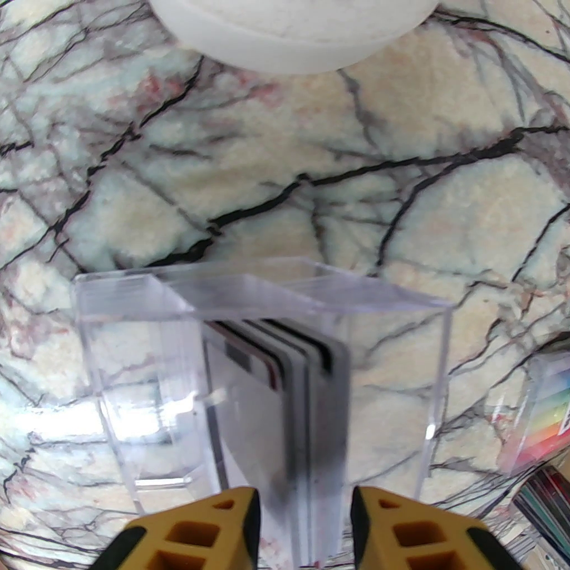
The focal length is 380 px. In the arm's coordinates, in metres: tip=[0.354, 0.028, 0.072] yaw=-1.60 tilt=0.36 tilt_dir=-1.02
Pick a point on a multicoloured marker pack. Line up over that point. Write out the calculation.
Multicoloured marker pack: at (563, 396)
Where the gripper would land: (318, 473)
Offset right in the picture ≈ 0.203 m
Offset up in the picture ≈ -0.062 m (as if seen from straight overhead; perspective puts the point's pixel above the landing spot)
Picture right, in the arm's axes = (cos(yaw), sin(yaw)) = (cos(-1.60), sin(-1.60)) = (-0.029, -1.000)
Picture up, in the arm's axes = (-sin(yaw), cos(yaw)) = (1.000, -0.029)
Move = offset right * picture right + offset up * picture up = 0.203 * (-0.029, -1.000) + (-0.062) * (1.000, -0.029) = (-0.068, -0.201) m
Goal = tip + move = (0.354, 0.028) + (-0.068, -0.201) = (0.286, -0.173) m
Distance to move = sqrt((-0.068)^2 + (-0.201)^2) = 0.212 m
Lined up before moving (within 0.02 m)? 0.212 >= 0.02, so no
